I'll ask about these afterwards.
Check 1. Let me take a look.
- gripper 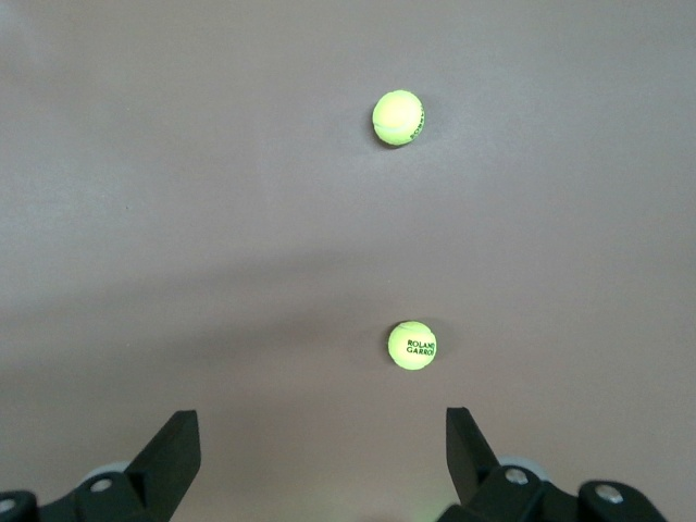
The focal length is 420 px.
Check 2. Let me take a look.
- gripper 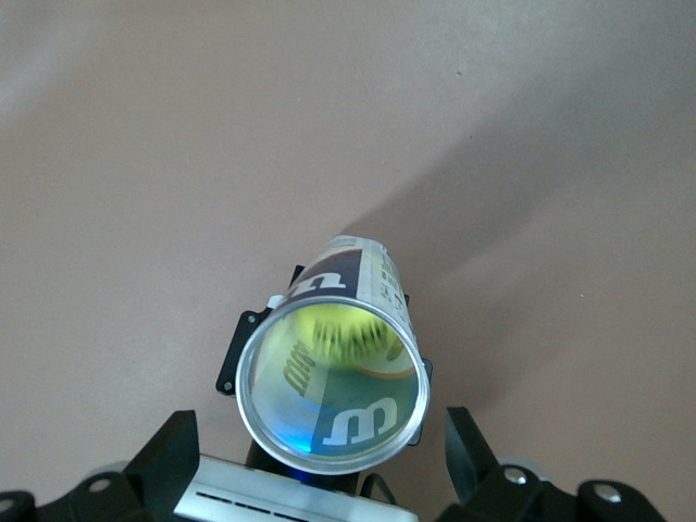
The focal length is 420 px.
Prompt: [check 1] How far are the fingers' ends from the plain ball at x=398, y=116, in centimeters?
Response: 44.2 centimetres

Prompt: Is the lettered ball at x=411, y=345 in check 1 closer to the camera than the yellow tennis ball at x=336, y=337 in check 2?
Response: no

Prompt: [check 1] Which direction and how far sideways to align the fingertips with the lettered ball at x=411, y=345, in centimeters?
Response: right 9.9 centimetres

